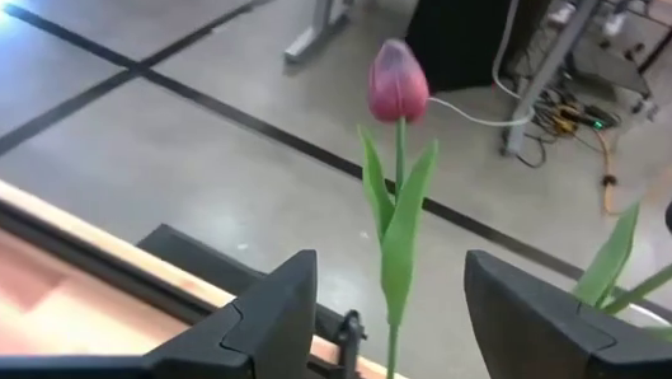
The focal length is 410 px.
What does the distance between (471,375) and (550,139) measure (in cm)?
143.4

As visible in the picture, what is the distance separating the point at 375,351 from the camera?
1.232m

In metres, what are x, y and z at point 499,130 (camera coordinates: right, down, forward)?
(0.854, -0.307, 2.105)

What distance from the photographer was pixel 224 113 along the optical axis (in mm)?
1824

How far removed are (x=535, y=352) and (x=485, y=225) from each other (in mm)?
1689

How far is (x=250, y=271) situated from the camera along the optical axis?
2.597ft

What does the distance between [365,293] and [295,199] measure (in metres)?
0.451

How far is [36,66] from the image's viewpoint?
181.2 cm

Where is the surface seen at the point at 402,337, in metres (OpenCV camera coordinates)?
(0.208, 0.464, 1.274)

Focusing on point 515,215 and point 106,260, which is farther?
point 515,215

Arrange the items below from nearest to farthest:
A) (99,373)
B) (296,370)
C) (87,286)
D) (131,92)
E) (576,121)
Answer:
(99,373)
(296,370)
(87,286)
(131,92)
(576,121)

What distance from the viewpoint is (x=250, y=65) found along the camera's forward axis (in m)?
2.087

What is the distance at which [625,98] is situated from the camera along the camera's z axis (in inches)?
101.55

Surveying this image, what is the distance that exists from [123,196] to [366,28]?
1.757m

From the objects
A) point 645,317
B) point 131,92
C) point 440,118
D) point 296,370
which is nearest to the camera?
point 296,370

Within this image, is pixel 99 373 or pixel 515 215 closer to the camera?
pixel 99 373

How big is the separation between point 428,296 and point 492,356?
1371 mm

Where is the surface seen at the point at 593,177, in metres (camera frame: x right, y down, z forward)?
(1.293, -0.061, 1.983)

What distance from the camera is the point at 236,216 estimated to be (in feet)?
4.854

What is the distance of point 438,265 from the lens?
148.4 centimetres

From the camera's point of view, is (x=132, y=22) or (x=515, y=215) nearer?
(x=515, y=215)

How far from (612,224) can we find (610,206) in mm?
117

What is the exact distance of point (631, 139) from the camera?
7.498 feet
